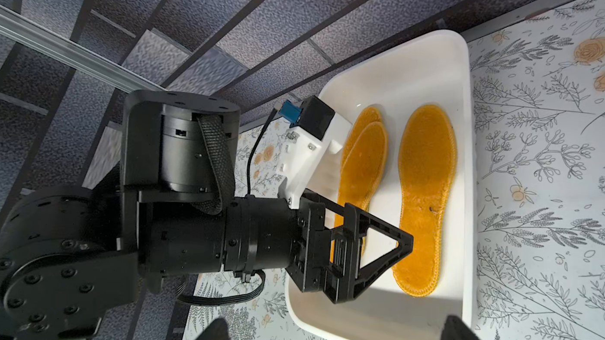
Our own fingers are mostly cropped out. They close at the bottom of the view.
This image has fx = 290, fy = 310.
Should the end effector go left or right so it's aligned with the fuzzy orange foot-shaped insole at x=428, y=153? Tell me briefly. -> Right, judging by the image.
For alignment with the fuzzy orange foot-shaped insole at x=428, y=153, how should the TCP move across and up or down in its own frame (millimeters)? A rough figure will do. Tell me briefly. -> Shift 124 mm right and 68 mm down.
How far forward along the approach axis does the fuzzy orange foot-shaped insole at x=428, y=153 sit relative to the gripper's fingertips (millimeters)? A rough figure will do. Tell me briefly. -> 289 mm forward.
